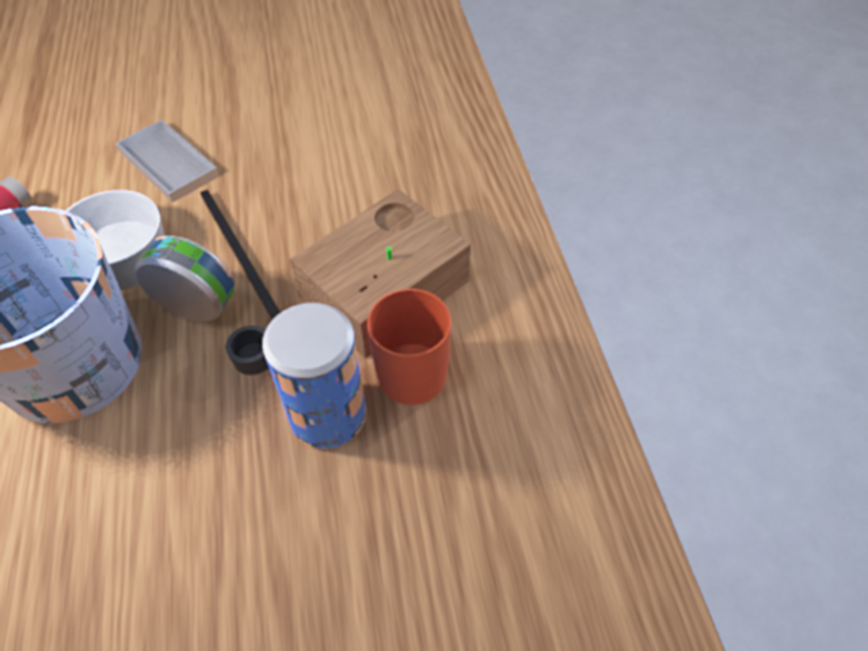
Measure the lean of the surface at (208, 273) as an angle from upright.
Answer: Roughly 38 degrees
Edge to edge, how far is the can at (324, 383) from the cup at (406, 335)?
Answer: Roughly 1.6 cm
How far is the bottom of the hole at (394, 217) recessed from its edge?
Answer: Roughly 0.7 cm
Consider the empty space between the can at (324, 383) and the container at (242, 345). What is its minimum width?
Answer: Roughly 4.2 cm
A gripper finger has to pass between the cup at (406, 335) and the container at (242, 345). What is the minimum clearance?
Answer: Roughly 9.4 cm
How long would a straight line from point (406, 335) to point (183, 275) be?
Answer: Roughly 19.9 cm
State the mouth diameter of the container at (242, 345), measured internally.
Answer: Roughly 3.1 cm
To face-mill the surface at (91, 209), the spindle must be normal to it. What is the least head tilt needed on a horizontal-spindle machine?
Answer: Roughly 8 degrees
